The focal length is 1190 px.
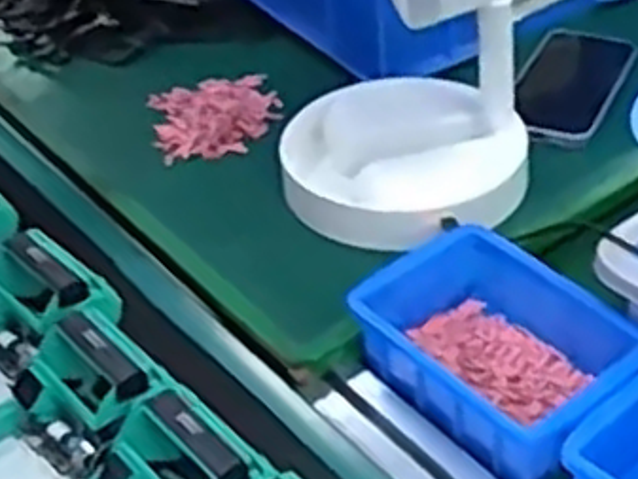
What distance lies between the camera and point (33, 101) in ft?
2.942

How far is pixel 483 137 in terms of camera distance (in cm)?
74.4

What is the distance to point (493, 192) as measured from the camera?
28.59 inches

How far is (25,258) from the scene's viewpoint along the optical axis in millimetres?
642

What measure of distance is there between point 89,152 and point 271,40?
0.154m

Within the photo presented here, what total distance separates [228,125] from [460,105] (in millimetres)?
159

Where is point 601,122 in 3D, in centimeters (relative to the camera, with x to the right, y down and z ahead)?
(19.2, -7.9, 79.5)

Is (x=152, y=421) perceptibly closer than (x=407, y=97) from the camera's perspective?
Yes

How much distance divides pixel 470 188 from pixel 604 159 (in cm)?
13.2

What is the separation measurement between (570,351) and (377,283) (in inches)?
4.47

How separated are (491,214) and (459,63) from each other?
0.173 m

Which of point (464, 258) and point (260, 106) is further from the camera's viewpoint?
point (260, 106)

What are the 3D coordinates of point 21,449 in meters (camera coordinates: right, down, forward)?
(-0.138, 0.098, 0.606)

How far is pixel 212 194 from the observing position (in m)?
0.791

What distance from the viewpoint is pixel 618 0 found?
0.932m

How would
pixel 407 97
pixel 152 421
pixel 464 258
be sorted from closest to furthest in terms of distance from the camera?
pixel 152 421, pixel 464 258, pixel 407 97

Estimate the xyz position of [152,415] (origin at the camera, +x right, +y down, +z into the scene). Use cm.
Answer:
(-7.1, 7.6, 55.0)

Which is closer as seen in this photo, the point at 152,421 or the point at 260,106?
the point at 152,421

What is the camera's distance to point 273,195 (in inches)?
30.08

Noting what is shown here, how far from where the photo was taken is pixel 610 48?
0.973 metres

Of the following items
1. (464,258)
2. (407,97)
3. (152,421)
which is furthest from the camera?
(407,97)

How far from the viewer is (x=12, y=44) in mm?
912

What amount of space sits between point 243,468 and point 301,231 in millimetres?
243
